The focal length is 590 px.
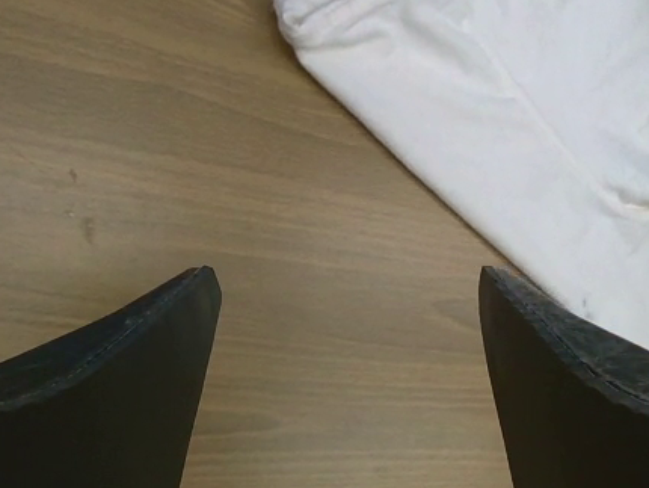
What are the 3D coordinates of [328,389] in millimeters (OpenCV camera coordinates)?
(2, 74, 309)

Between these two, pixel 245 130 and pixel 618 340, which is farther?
pixel 245 130

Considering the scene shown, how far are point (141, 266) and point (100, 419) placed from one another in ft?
0.64

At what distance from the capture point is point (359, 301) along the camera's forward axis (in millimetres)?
316

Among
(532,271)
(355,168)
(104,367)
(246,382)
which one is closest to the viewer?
(104,367)

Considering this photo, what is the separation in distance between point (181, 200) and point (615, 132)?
0.904 ft

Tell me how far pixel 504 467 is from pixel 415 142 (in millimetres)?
196

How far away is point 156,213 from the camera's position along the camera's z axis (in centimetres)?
28.3

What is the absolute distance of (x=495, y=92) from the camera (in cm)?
33.8

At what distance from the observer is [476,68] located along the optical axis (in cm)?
33.2

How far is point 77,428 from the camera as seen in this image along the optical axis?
3.35 inches

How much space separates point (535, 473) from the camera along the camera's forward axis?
105mm

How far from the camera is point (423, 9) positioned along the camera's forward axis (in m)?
0.32

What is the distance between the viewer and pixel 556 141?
35.4 cm

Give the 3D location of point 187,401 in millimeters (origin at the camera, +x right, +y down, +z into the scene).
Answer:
(-30, 34, 133)

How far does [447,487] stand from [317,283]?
13.8cm

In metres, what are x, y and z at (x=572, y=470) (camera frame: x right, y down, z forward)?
(0.036, 0.033, 0.085)

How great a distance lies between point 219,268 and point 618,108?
0.908 ft

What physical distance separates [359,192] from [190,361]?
0.20m

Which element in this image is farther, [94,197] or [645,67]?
[645,67]

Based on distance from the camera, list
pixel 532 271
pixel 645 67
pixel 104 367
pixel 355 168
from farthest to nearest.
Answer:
pixel 645 67
pixel 532 271
pixel 355 168
pixel 104 367

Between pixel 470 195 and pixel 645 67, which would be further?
pixel 645 67

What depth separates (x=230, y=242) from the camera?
0.29m
